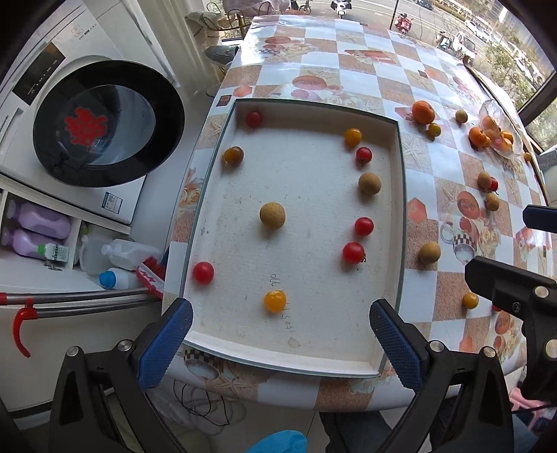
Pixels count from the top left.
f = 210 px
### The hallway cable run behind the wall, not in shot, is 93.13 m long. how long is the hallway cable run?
The hallway cable run is 93.13 m long.

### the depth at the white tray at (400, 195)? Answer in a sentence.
I'd estimate 0.203 meters.

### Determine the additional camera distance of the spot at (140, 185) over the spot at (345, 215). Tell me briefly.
Looks like 0.601 meters.

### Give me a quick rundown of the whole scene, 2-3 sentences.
A shallow tray sits on a table with a checkered, patterned cloth, holding small red, orange and brown round items that look like produce. More of them are scattered on the cloth to the right, near a clear bowl. A washing machine and a shelf of bottles are on the left, and dark gripper fingers come in from the edges.

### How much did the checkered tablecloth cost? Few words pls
Can't tell from a photo.

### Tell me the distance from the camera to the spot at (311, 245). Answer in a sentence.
The spot at (311, 245) sits about 0.221 meters away.

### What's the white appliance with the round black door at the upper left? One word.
Washer

